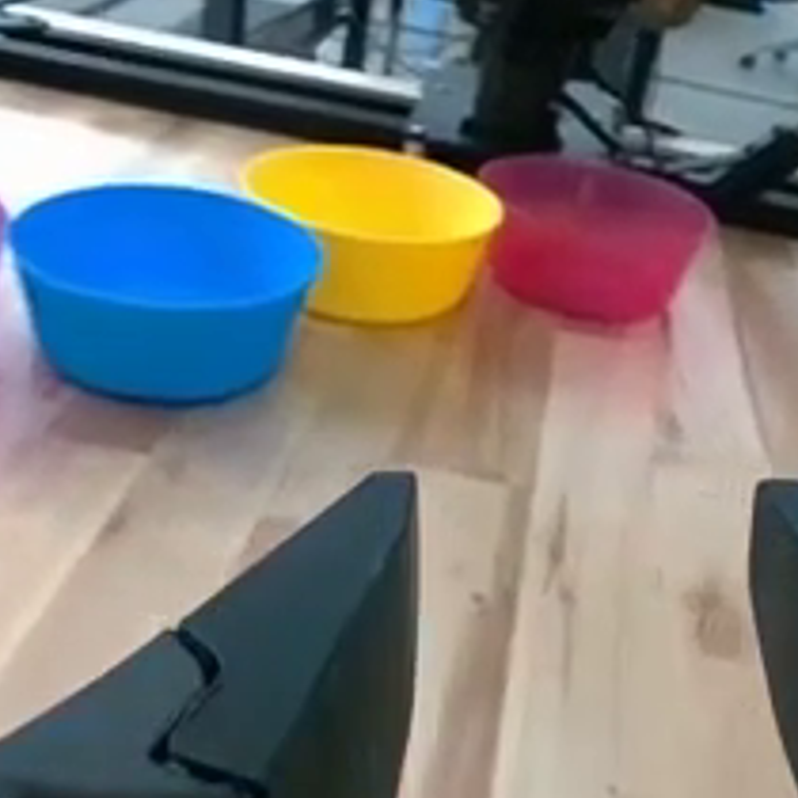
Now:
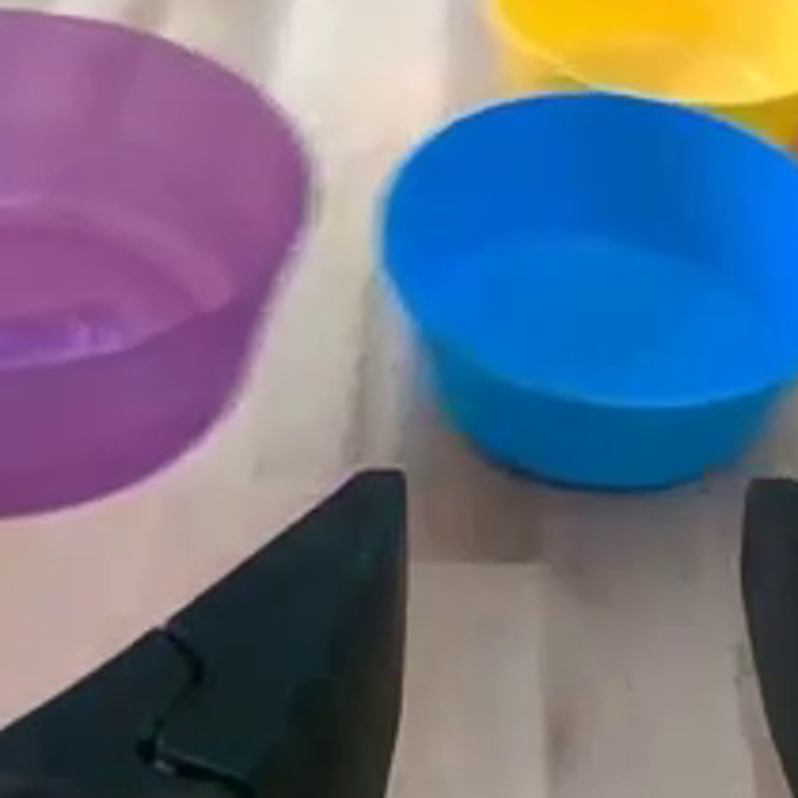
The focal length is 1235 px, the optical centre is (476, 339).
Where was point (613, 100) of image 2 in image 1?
[304, 222]
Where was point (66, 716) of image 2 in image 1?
on the gripper
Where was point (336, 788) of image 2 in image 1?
on the gripper
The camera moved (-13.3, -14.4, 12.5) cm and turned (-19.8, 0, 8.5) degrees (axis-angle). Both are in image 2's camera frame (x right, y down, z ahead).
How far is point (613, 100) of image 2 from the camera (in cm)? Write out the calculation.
Same point in image 1: (304, 222)
Lens distortion: small
Corrected for the turn = (304, 222) rotated by (19.8, 0, -8.5) degrees = (237, -210)
Shift in x = 237 - 613 = -376 px
Pixels from centre = 237 - 476 = -239 px
Depth = (focal length × move right - pixels from centre × move ahead) / shift = (1235 × (-13.3) - (-239) × 12.5) / (-376) = (-16425.5 - (-2987.5)) / (-376) = -13438 / (-376) = 35.7 cm
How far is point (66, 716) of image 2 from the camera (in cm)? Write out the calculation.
Same point in image 1: it moves with the camera, so can't triangulate
Depth ≈ 6.4 cm
